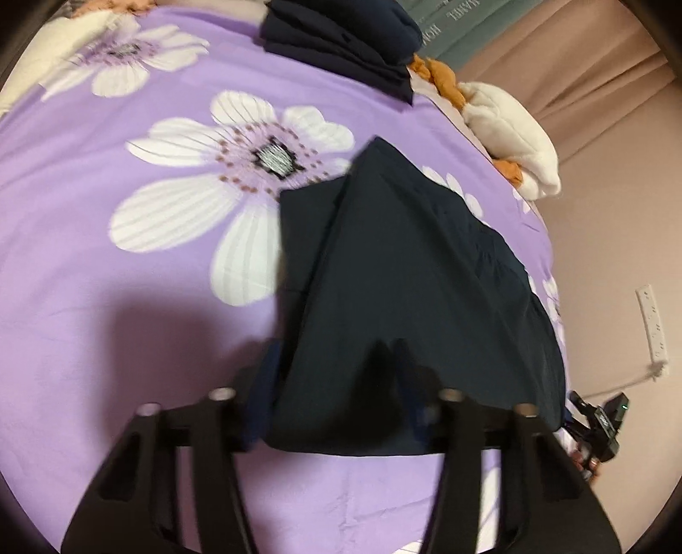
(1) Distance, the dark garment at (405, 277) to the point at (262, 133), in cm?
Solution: about 18.1 cm
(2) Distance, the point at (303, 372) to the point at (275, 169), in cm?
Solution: about 15.9 cm
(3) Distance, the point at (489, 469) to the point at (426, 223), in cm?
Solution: about 28.4 cm
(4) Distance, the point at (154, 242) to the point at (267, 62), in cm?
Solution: about 31.5 cm
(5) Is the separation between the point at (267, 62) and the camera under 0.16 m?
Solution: no
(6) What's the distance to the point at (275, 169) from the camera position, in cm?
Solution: about 20.0 cm
